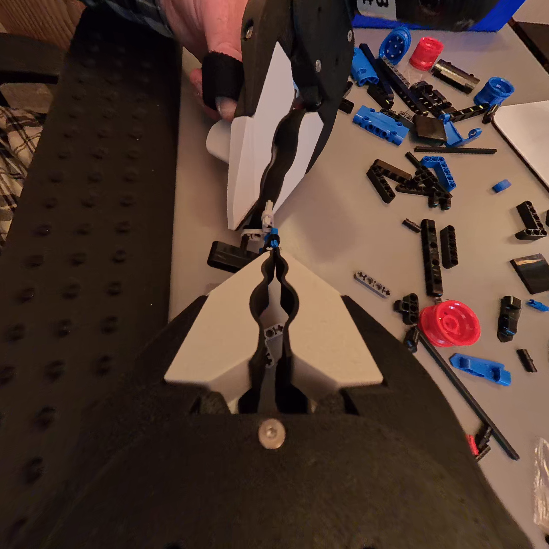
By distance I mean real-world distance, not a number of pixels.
straight-line distance the spot at column 143, row 79 to the spot at column 231, row 270 = 20.8 cm
estimated 3D distance, the spot at column 93, row 233 to the spot at column 279, row 188 = 12.7 cm
measured depth of the spot at column 143, row 79 = 20.8 cm
